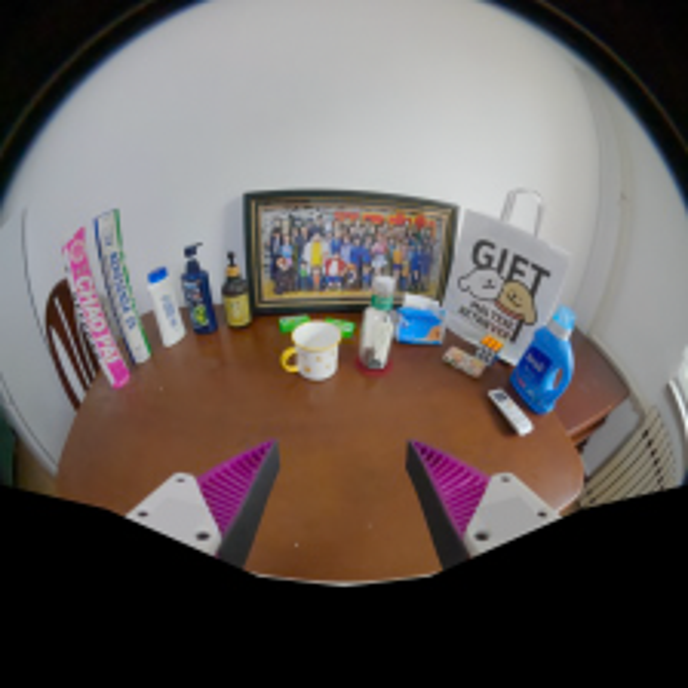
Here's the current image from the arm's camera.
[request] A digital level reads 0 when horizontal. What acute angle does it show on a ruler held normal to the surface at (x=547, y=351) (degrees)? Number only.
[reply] 0
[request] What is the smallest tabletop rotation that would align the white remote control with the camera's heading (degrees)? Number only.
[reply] 19
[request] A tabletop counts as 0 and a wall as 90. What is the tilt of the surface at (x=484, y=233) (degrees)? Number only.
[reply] 86
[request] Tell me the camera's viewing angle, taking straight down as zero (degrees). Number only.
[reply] 53
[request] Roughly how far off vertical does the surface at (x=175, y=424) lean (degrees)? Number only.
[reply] 90
